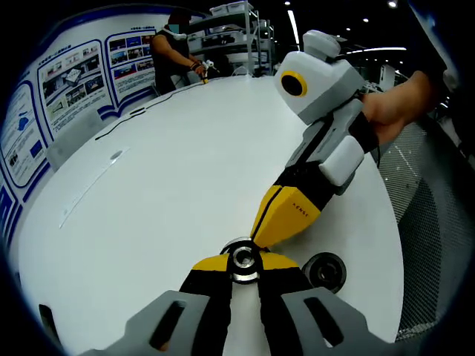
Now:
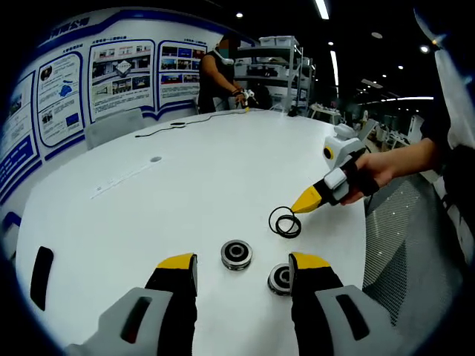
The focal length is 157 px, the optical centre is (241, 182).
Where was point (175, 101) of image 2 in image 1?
[133, 92]
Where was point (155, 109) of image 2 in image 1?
[114, 106]
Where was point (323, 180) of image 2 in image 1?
moved
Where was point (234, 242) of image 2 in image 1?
[237, 242]
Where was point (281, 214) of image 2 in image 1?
hidden
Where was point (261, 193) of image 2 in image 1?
[250, 159]
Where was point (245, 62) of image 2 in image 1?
[198, 36]
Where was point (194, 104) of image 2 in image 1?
[153, 89]
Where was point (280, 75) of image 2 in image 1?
[238, 40]
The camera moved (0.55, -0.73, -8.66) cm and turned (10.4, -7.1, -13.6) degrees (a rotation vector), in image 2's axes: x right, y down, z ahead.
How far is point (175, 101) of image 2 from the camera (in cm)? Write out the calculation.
Same point in image 1: (133, 92)
Lens distortion: too large to triangulate
Depth ≈ 205.7 cm
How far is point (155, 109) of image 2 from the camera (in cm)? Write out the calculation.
Same point in image 1: (114, 106)
Lens distortion: too large to triangulate
Depth ≈ 184.1 cm
